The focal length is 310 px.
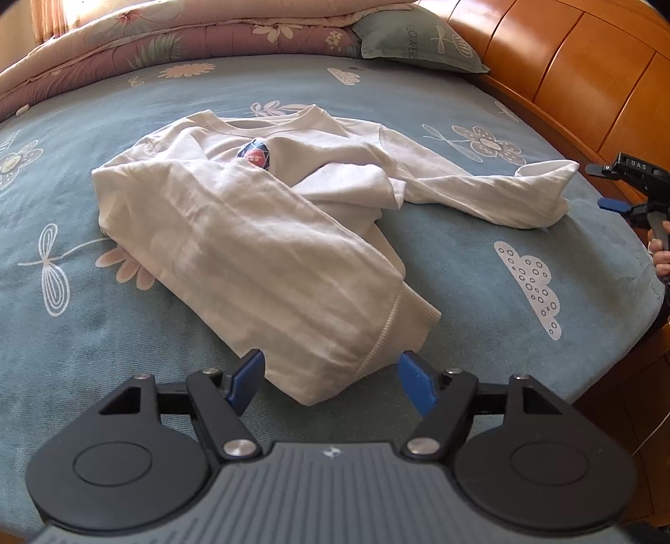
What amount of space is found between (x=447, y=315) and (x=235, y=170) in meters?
0.210

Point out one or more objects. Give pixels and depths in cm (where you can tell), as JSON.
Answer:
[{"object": "rolled quilt", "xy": [168, 38], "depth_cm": 58.7}, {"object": "curved wooden headboard", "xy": [565, 67]}, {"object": "white long-sleeved sweatshirt", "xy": [251, 217], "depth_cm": 19.5}, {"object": "bed", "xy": [482, 335], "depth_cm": 25.5}]

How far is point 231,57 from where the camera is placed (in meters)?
0.684

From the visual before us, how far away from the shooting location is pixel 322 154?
26.2 centimetres

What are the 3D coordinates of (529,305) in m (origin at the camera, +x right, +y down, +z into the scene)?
(0.211, 0.025, 0.285)

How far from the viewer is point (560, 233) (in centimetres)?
37.2

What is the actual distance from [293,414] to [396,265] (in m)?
0.160

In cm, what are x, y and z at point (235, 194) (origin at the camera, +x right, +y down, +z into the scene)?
(-6.5, -5.8, 19.6)

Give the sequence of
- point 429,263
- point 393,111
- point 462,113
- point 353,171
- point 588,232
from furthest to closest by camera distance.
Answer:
point 462,113, point 393,111, point 588,232, point 429,263, point 353,171

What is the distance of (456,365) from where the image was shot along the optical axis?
23.4cm

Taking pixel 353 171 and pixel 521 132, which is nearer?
pixel 353 171

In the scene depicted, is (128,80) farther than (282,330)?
Yes

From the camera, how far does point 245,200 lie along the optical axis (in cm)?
19.7

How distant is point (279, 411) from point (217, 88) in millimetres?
608

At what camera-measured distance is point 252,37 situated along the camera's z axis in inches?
26.57

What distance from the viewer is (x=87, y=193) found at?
289mm

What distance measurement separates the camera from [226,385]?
0.101 metres

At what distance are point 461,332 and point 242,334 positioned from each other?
0.181 meters
